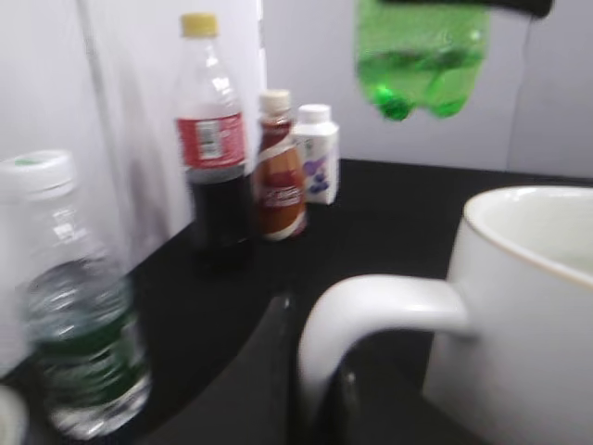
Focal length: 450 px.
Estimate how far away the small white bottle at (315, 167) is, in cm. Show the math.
Real span ≈ 11.7 cm
Edges: (315, 104), (315, 203)
Span in pixels = 203 − 104 = 99 px
Depth = focal length × real span / span in pixels = 450 × 11.7 / 99 = 53.2 cm
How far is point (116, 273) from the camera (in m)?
0.250
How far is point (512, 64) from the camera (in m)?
0.590
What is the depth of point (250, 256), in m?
0.427
